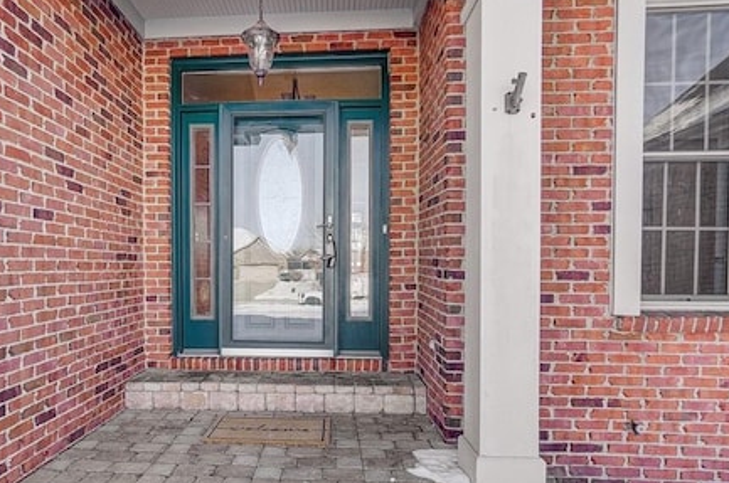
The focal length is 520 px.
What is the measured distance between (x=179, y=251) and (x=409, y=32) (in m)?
2.39

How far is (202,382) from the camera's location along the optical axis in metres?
3.45

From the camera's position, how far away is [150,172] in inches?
156

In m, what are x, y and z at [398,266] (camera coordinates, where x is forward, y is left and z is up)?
(4.00, -0.24, -0.20)

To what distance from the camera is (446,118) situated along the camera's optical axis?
3.05 m

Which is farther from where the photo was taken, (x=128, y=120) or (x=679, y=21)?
(x=128, y=120)

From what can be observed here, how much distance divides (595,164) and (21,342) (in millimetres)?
3001

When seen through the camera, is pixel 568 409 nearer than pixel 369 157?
Yes

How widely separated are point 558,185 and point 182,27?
292 centimetres

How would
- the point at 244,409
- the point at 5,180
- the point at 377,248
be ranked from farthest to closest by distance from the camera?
the point at 377,248, the point at 244,409, the point at 5,180

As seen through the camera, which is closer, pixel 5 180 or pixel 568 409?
pixel 5 180

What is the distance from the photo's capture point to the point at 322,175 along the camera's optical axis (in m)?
4.15

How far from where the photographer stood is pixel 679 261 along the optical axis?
3.09m

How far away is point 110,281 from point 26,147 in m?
1.15

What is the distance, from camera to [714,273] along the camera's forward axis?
3109mm

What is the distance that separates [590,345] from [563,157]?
1000mm

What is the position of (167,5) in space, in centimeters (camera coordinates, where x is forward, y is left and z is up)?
(374, 142, 168)

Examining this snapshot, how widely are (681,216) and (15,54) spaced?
3.50 meters

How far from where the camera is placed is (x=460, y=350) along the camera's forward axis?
2.98 meters

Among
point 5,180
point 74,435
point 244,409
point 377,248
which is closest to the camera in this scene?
point 5,180

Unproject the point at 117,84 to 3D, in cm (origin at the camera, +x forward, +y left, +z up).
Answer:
(349, 170, 107)

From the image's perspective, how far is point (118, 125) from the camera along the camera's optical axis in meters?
3.51

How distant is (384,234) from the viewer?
408 centimetres
